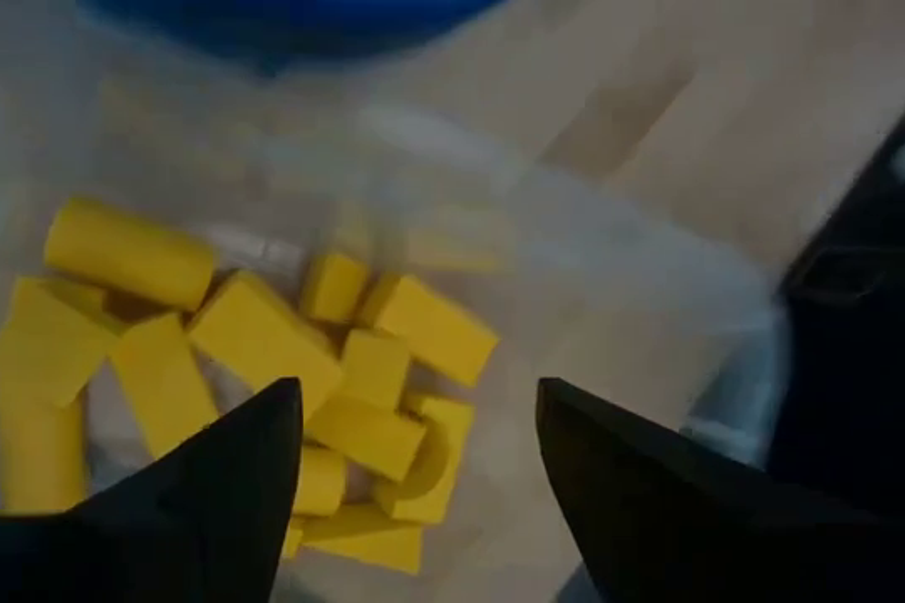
Q: Which horizontal direction in the image must a gripper holding the yellow cube at pixel (163, 384) go to deliver it to the small yellow block at pixel (413, 501), right or left?
A: right
Q: To wedge a folded napkin into the gap between the yellow cube at pixel (163, 384) and the small yellow block at pixel (413, 501), which side of the yellow cube at pixel (163, 384) should it go against, from the camera's view: left or right?
A: right
Q: In image coordinates where y increases downward, which object has the smaller y value: the small yellow block at pixel (413, 501) or the yellow cube at pixel (163, 384)?
A: the yellow cube
